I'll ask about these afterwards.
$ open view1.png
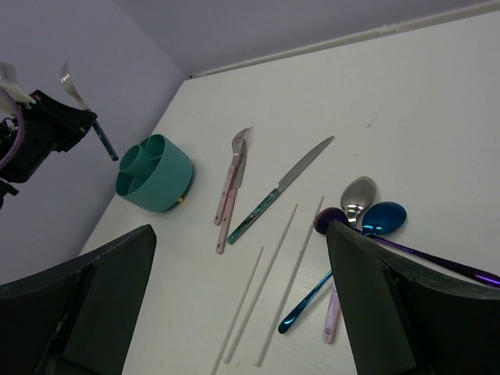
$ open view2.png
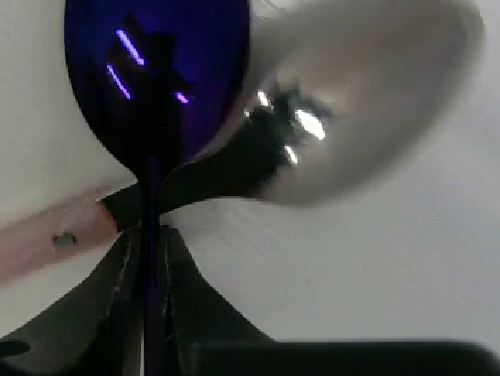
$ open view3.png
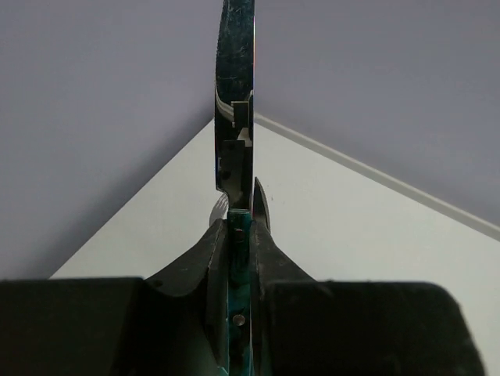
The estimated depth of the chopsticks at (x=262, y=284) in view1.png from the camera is 41.4 centimetres.
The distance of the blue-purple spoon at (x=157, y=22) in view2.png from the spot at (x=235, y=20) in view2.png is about 1.7 centimetres.
